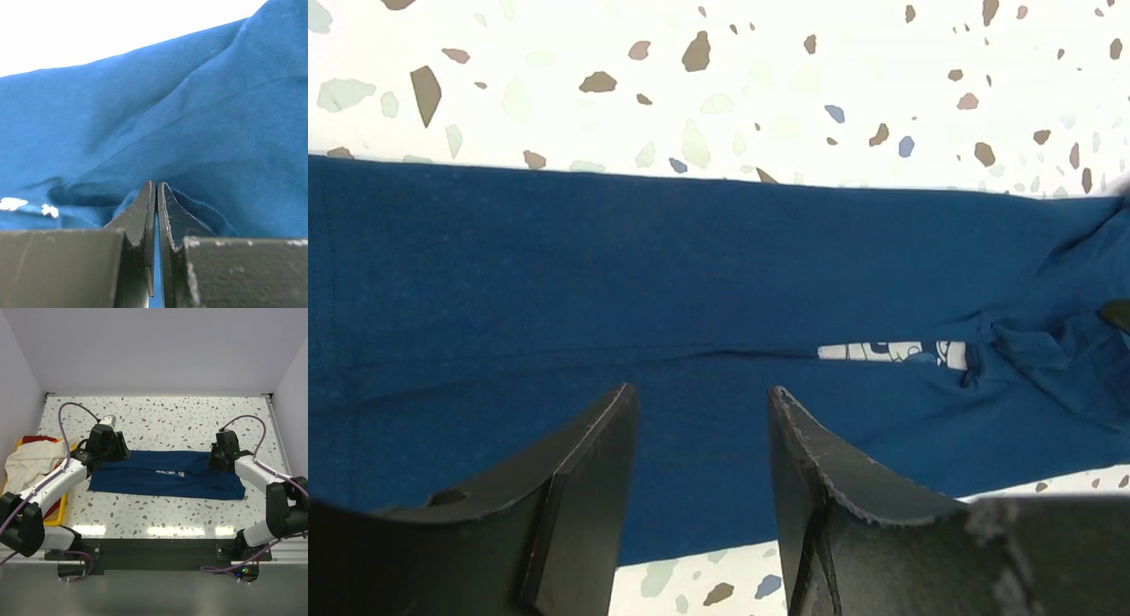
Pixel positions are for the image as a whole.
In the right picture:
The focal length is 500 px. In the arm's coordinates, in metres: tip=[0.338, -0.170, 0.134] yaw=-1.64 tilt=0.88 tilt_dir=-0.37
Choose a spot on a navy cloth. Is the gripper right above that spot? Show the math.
Navy cloth: pixel (694, 270)
Going straight down, the gripper lands at: (630, 356)
Error right in the picture ≈ 0.035 m
Error up in the picture ≈ 0.045 m
Picture right, in the arm's axes = (cos(yaw), sin(yaw)) = (cos(-1.64), sin(-1.64)) = (-0.069, -0.998)
Picture up, in the arm's axes = (-sin(yaw), cos(yaw)) = (0.998, -0.069)
Move = error right × picture right + error up × picture up = 0.035 × (-0.069, -0.998) + 0.045 × (0.998, -0.069) = (0.042, -0.038) m
Goal = tip + move = (0.338, -0.170) + (0.042, -0.038) = (0.380, -0.208) m
Distance to move = √(0.042² + (-0.038)²) = 0.057 m
Lined up (within 0.02 m)? 0.057 ≥ 0.02, so no
